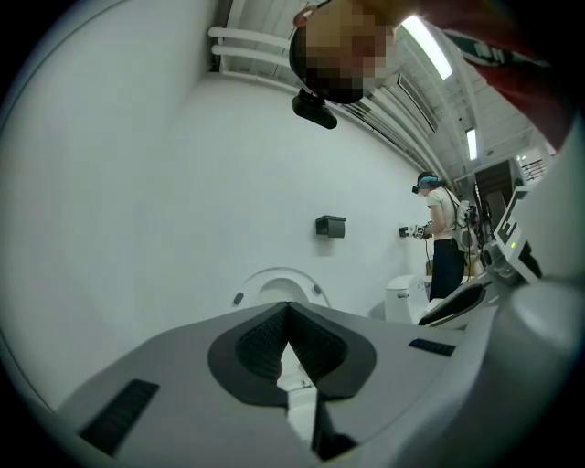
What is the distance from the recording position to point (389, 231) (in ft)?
3.917

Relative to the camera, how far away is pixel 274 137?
88.9cm

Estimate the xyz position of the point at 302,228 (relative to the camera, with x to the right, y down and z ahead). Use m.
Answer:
(0.065, -0.036, 0.821)

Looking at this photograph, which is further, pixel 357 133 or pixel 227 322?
pixel 357 133

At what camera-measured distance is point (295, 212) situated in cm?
82.6

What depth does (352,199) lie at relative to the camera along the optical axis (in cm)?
105.3

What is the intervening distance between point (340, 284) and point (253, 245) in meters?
0.606

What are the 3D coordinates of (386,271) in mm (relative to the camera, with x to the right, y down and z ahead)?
(847, 330, 1069)

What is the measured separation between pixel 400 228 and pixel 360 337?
5.560 feet

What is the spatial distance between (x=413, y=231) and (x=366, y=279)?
2.889ft

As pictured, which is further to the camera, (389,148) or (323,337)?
(389,148)

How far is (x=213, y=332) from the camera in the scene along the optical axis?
0.061m

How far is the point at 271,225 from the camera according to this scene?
75.1 centimetres

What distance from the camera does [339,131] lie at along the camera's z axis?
1.235 meters

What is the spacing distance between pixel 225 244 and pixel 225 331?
0.646 meters

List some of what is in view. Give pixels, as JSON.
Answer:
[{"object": "distant person", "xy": [443, 248]}]

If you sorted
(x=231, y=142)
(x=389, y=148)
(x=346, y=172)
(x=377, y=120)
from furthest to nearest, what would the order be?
(x=389, y=148) → (x=377, y=120) → (x=346, y=172) → (x=231, y=142)

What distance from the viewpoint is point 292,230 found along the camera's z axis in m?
0.792
